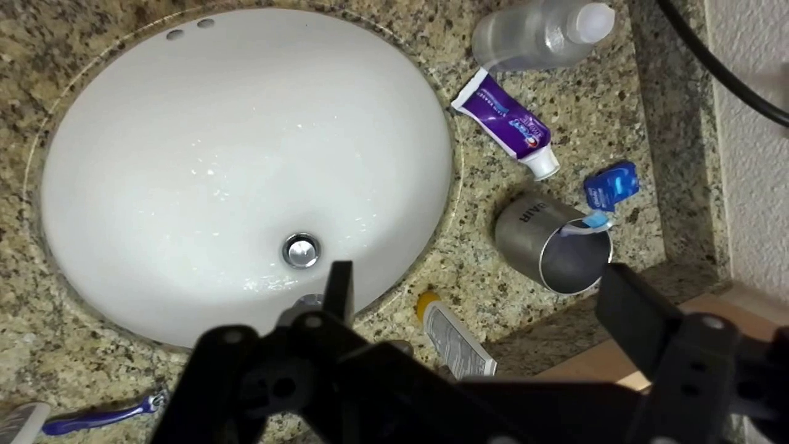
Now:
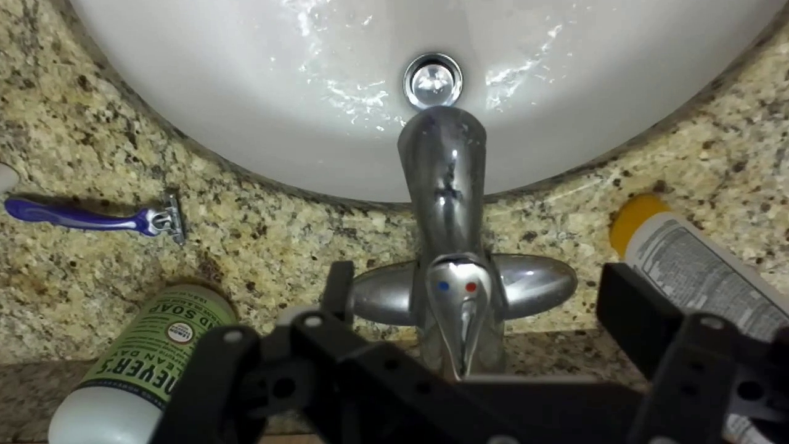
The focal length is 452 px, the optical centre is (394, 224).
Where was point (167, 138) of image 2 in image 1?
[152, 349]
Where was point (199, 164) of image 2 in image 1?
[175, 357]
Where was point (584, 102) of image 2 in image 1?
[380, 256]
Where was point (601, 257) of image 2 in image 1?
[419, 330]
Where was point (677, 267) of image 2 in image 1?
[438, 330]
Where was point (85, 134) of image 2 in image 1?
[97, 364]
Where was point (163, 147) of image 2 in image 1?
[150, 355]
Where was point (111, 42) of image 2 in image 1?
[105, 305]
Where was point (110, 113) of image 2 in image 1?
[113, 347]
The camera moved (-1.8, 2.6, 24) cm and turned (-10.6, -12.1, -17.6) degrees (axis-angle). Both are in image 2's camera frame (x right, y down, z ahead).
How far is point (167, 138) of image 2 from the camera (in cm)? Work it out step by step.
Same point in image 1: (152, 349)
Lens distortion: small
Without the rotation = (152, 349) rotated by (10.6, 12.1, 17.6) degrees = (255, 200)
Shift in x = 255 - 167 = 88 px
Pixels from centre = 255 - 394 = -139 px
Depth = (focal length * move right - pixels from centre * move ahead) / shift = (452 * (-1.8) - (-139) * 24) / 88 = (-813.6 - (-3336)) / 88 = 2522.4 / 88 = 28.7 cm
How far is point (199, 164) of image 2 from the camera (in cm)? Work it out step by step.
Same point in image 1: (175, 357)
Lens distortion: small
Without the rotation = (175, 357) rotated by (10.6, 12.1, 17.6) degrees = (272, 213)
Shift in x = 272 - 199 = 73 px
Pixels from centre = 272 - 394 = -122 px
Depth = (focal length * move right - pixels from centre * move ahead) / shift = (452 * (-1.8) - (-122) * 24) / 73 = (-813.6 - (-2928)) / 73 = 2114.4 / 73 = 29.0 cm
